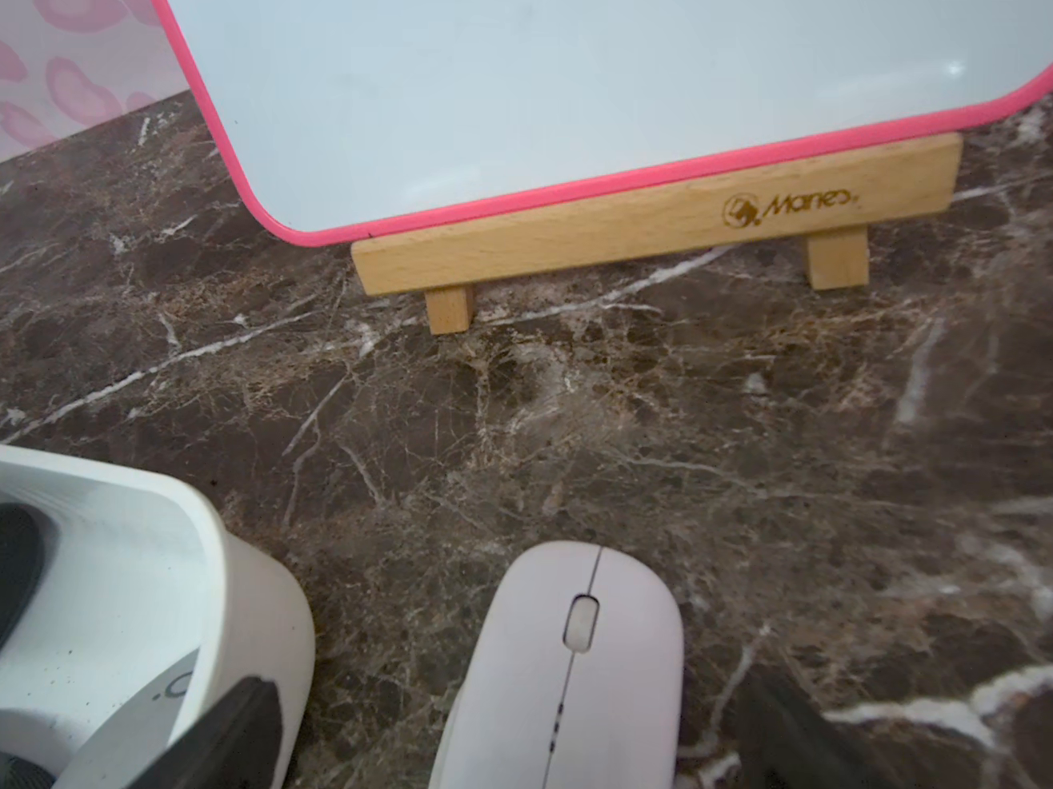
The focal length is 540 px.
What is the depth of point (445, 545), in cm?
20.4
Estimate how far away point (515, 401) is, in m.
0.223
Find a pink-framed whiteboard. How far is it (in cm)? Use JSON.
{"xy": [434, 71], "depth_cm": 18.0}
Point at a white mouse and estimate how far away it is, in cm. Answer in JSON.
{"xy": [556, 757], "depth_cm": 13.5}
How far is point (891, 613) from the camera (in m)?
0.155
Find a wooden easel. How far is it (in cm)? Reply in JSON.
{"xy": [818, 197], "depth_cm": 16.1}
